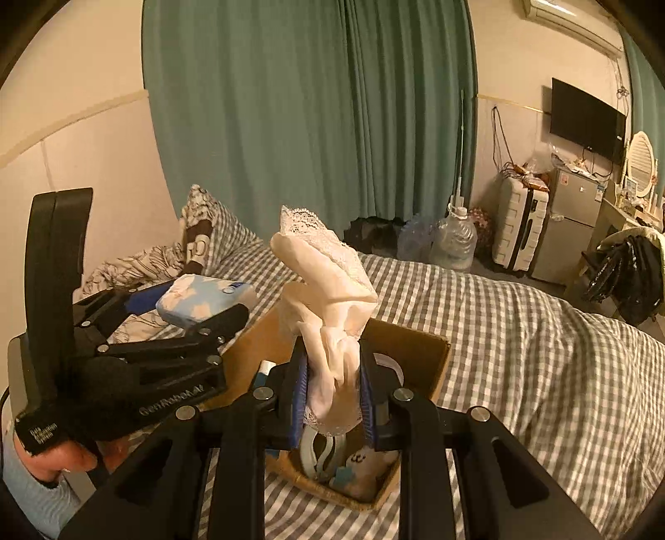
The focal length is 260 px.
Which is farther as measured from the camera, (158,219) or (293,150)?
(293,150)

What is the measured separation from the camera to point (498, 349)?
12.20 inches

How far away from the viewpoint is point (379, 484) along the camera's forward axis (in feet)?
0.609

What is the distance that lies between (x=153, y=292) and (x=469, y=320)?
412mm

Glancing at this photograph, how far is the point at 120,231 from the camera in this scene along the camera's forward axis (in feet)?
1.570

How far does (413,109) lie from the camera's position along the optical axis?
1530 millimetres

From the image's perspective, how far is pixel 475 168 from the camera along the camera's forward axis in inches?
61.05

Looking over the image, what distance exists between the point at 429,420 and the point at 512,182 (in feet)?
5.397

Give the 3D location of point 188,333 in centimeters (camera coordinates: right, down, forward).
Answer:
(-7.9, 3.0, 12.3)

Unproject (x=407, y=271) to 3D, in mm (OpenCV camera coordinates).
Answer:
(145, -16, 483)

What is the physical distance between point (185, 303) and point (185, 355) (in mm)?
62

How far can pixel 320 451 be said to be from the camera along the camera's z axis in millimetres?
237

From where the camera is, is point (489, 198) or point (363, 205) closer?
point (489, 198)

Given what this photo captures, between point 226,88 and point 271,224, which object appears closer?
point 226,88

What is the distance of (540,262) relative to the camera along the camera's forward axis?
1.289 m

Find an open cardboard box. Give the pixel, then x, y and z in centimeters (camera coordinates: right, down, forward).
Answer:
(420,353), at (9.7, 8.2, 26.3)

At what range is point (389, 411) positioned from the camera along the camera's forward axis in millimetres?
74

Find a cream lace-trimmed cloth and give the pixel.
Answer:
(328, 290)

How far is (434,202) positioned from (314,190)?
3.498 feet
